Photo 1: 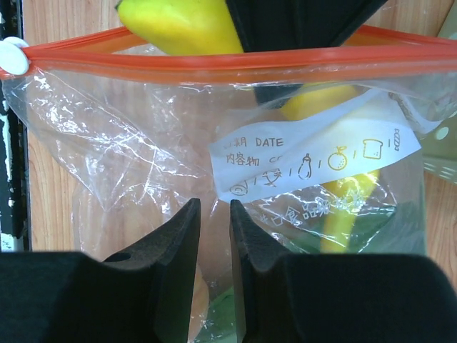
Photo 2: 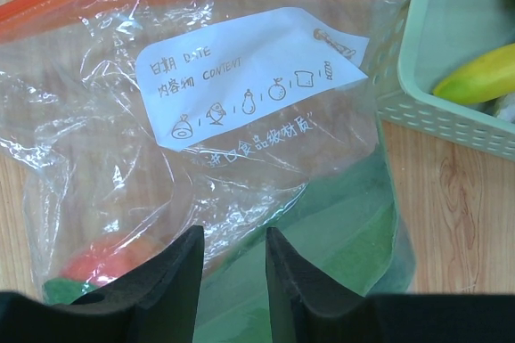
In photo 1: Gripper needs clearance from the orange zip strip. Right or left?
left
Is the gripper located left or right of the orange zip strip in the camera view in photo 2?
right
